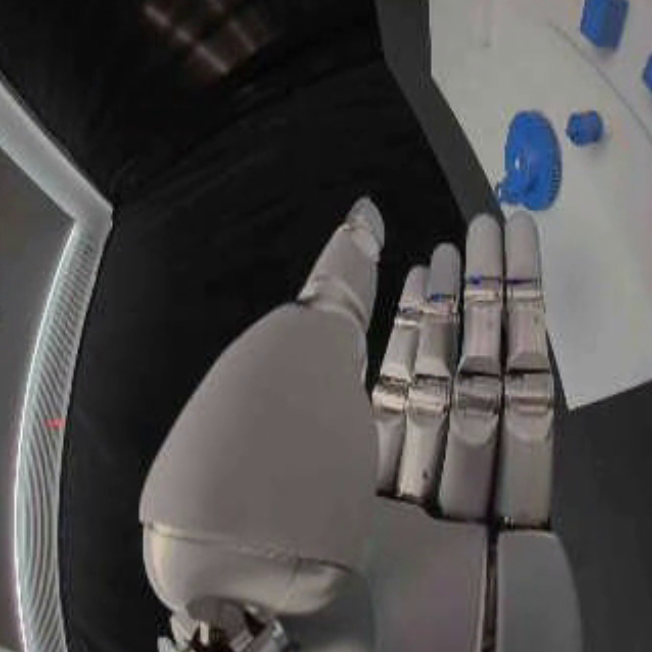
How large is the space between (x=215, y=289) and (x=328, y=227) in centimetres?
43.2

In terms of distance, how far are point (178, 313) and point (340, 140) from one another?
79.1 centimetres

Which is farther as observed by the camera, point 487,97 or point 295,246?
point 295,246

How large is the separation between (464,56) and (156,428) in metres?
1.162

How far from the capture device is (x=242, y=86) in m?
1.027

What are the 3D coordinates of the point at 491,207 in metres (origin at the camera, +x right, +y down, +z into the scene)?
(0.195, -0.115, 0.284)

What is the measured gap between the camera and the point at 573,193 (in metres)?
0.129

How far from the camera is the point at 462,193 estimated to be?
364 millimetres

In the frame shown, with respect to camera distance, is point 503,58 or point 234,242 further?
point 234,242

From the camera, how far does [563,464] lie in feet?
0.683

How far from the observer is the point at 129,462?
36.11 inches

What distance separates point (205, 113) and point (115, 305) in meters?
0.844

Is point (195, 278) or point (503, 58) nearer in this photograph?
point (503, 58)

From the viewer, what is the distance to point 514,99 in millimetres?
163

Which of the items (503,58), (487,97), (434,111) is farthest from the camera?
(434,111)

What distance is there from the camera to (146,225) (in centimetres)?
119.0

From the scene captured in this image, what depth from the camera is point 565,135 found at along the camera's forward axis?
0.388 feet

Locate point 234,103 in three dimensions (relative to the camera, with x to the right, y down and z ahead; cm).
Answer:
(-42.4, -80.8, 107.9)

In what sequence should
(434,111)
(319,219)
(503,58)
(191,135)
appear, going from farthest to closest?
(191,135) → (319,219) → (434,111) → (503,58)

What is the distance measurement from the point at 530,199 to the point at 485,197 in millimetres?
142

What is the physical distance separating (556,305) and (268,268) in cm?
81.7

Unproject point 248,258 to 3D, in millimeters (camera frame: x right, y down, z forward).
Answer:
(-267, -186, 929)

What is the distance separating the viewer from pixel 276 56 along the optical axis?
94.3cm
